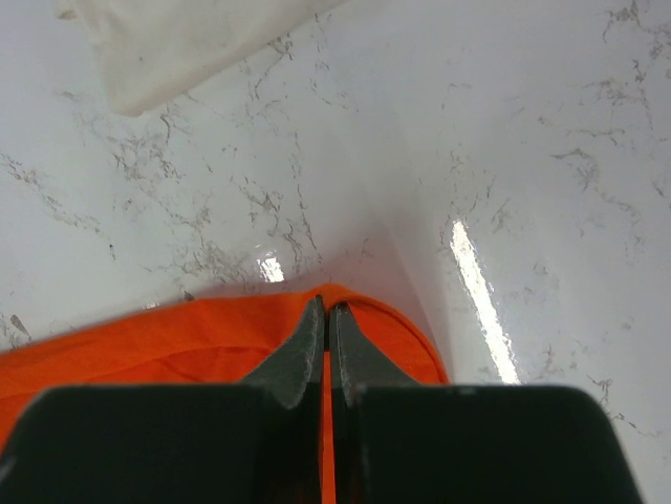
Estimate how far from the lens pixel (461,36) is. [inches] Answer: Estimated at 6.9 inches.
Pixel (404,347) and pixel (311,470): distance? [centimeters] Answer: Best guess: 13.7 centimeters.
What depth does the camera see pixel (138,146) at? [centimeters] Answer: 21.8 centimeters from the camera.
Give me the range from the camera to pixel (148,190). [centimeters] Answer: About 22.3 centimeters.
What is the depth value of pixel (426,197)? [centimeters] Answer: Estimated at 19.3 centimeters.
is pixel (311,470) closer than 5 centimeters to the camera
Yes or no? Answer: No.
